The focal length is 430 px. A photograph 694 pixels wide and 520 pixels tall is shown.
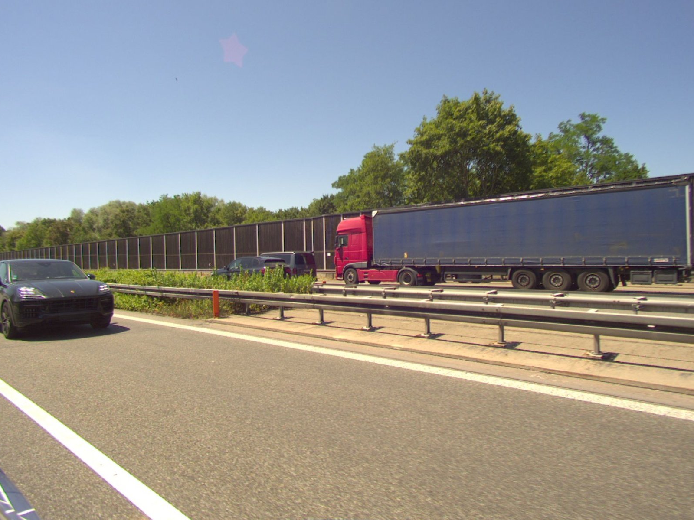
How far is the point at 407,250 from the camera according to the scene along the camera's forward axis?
79.9 feet

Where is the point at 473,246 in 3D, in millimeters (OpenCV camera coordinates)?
(5828, -605, 20086)

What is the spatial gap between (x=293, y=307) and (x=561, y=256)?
1290cm

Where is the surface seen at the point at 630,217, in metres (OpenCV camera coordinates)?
(10.44, -1.52, 16.29)

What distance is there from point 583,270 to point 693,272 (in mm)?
3386

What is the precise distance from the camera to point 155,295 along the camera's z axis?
1392 centimetres

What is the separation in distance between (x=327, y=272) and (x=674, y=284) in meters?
12.5

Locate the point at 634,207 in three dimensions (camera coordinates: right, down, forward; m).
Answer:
(10.53, -1.87, 16.19)

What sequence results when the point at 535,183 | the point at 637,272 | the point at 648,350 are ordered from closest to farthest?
1. the point at 648,350
2. the point at 637,272
3. the point at 535,183

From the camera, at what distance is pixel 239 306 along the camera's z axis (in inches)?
425

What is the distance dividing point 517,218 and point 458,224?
106 inches

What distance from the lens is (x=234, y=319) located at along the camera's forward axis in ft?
38.1

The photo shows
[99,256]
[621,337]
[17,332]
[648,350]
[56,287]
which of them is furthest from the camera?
[99,256]

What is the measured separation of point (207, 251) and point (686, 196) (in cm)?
4511

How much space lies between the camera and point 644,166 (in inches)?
1749

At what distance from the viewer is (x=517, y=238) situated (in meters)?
18.9

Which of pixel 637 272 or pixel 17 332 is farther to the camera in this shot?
pixel 637 272

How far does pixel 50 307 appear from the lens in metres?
11.3

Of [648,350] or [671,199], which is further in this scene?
[671,199]

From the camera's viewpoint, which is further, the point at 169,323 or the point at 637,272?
the point at 637,272

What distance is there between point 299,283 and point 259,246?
32.5m

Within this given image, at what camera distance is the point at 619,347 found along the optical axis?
647cm

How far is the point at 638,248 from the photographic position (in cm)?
1613
